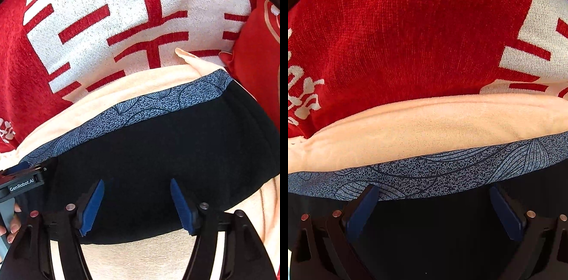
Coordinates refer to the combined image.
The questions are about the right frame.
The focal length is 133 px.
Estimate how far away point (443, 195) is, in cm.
12.4
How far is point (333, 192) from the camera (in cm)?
12.7
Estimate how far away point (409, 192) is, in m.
0.12
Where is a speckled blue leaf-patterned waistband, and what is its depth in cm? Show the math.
Location: (432, 174)
Endpoints: (432, 154), (438, 196)
Span in the image = √((438 − 432)² + (196 − 154)²) = 42 px
True span ≈ 4.1 cm
Distance = focal length × true span ÷ span in the image = 133 × 4.1 ÷ 42 = 13.0 cm
